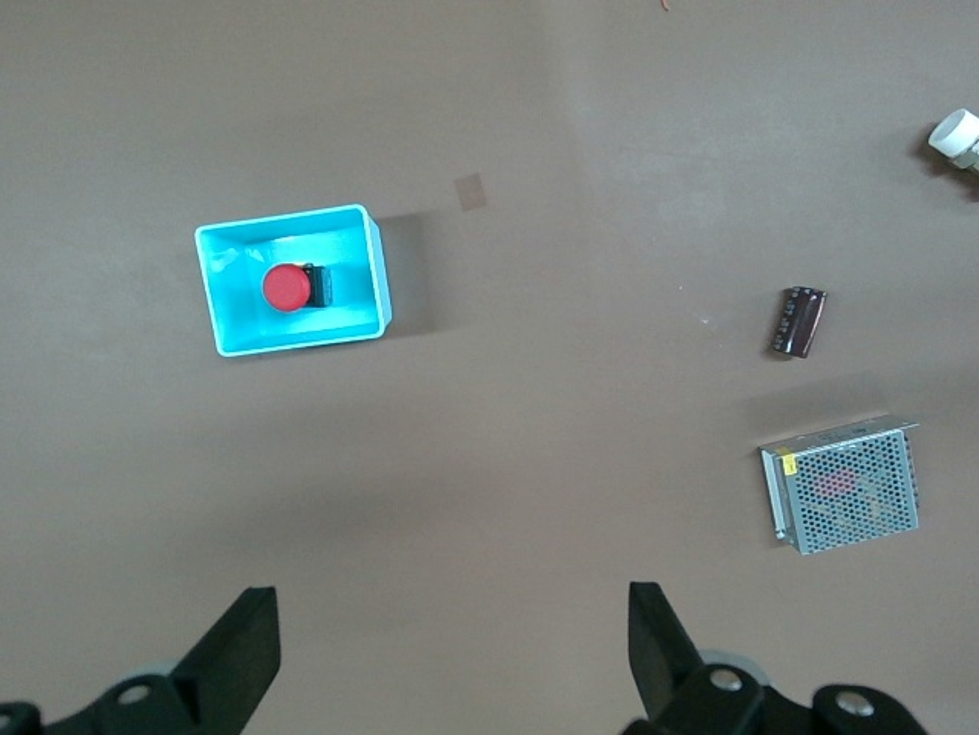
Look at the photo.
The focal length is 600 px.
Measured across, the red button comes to 1.4 inches.
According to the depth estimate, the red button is 18.8 inches from the camera.
